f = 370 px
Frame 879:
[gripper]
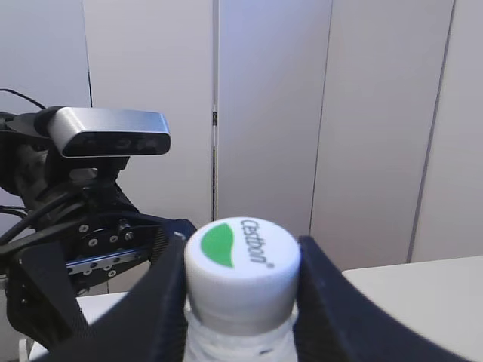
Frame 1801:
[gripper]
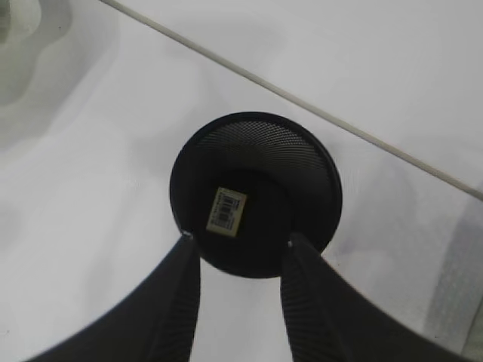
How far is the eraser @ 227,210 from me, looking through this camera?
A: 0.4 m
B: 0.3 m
B
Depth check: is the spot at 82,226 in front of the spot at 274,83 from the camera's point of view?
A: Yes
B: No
A
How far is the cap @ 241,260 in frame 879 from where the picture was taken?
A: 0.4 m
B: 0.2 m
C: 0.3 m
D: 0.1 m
D
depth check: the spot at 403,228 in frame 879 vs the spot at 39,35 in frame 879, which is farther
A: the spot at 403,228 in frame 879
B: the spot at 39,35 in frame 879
A
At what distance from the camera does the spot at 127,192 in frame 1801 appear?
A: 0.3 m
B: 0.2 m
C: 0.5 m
A
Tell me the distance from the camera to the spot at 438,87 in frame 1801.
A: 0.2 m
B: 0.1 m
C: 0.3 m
C
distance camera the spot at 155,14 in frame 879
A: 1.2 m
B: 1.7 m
A
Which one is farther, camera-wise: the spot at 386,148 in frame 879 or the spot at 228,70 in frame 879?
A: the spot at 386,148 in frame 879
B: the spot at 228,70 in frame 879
A
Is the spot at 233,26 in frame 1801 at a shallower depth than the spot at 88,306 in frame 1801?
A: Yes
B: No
B
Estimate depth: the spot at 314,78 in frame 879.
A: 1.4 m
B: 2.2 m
A
